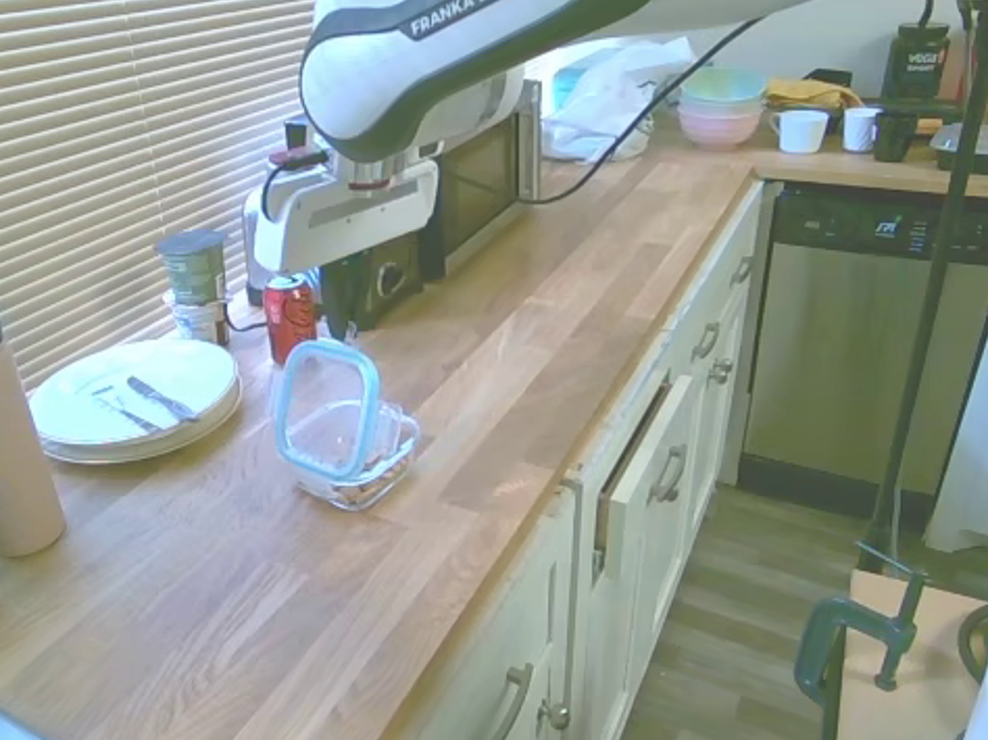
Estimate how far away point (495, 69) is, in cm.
47.1
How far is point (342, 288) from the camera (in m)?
0.749
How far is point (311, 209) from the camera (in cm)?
66.7
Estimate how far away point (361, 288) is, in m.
0.770
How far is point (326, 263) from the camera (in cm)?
73.7
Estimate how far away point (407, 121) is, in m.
0.513
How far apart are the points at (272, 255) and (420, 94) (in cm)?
21.6
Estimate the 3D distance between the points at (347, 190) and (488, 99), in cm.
15.8
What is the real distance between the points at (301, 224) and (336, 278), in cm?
9.0
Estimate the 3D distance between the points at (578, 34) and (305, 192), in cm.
27.1
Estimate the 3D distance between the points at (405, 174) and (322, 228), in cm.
9.5
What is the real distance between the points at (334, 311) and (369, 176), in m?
0.150
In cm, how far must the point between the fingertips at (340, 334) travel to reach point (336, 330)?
1.5
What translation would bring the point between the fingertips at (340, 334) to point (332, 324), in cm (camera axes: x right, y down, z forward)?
-0.7, -1.0, -1.4
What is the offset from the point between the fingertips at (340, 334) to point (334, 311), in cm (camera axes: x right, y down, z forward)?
-0.4, -2.2, -2.7
